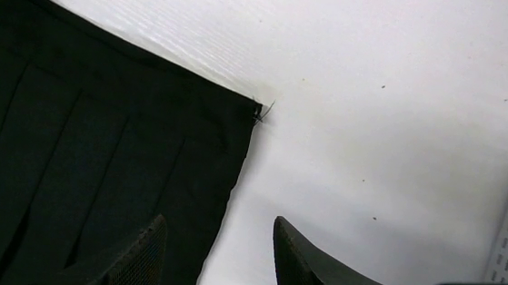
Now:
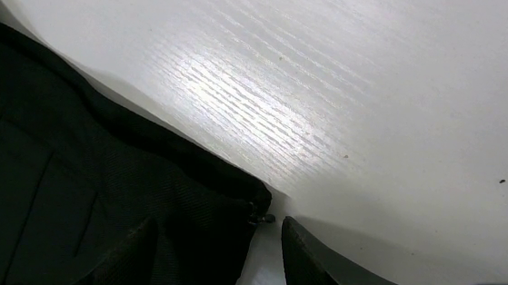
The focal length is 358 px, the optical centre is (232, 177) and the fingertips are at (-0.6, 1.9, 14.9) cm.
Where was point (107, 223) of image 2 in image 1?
[136, 140]
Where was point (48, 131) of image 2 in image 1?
[77, 73]
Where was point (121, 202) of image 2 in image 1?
[150, 121]
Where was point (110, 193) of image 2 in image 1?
[141, 116]
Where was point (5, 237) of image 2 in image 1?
[30, 168]
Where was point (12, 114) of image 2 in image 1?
[39, 62]
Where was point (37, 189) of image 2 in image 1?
[65, 122]
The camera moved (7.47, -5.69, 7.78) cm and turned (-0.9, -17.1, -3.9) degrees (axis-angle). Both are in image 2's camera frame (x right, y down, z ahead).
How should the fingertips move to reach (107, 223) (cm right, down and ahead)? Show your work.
In image 1: (136, 140)
Lens distortion: small
Without the rotation = (136, 140) rotated by (0.9, 17.1, 3.9) degrees = (248, 133)
Parallax in x = 248 - 107 = 141 px
Pixels from centre = 248 - 232 = 16 px
Depth = (focal length · move right - pixels from centre · move ahead) / parallax = (358 · 7.47 - 16 · 7.78) / 141 = (2674.26 - 124.48) / 141 = 2549.78 / 141 = 18.1 cm
Right of the camera = (x - centre x) · depth / focal length = (107 - 232) · 18.1 / 358 = -6.3 cm
Down from the camera = (y - centre y) · depth / focal length = (223 - 177) · 18.1 / 358 = 2.3 cm
Offset = (right, down, depth) - fingertips = (-6.3, 2.3, 18.1) - (-0.6, 1.9, 14.9) = (-5.7, 0.4, 3.2) cm
If I closed now, would that point be between the fingertips? no
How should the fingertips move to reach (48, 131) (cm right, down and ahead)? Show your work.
In image 1: (77, 73)
Lens distortion: small
Without the rotation = (77, 73) rotated by (0.9, 17.1, 3.9) degrees = (199, 69)
Parallax in x = 199 - 48 = 151 px
Pixels from centre = 199 - 232 = -33 px
Depth = (focal length · move right - pixels from centre · move ahead) / parallax = (358 · 7.47 - (-33) · 7.78) / 151 = (2674.26 - (-256.74)) / 151 = 2931 / 151 = 19.4 cm
Right of the camera = (x - centre x) · depth / focal length = (48 - 232) · 19.4 / 358 = -10.0 cm
Down from the camera = (y - centre y) · depth / focal length = (131 - 177) · 19.4 / 358 = -2.5 cm
Offset = (right, down, depth) - fingertips = (-10.0, -2.5, 19.4) - (-0.6, 1.9, 14.9) = (-9.4, -4.4, 4.5) cm
If I closed now, would that point be between the fingertips? no
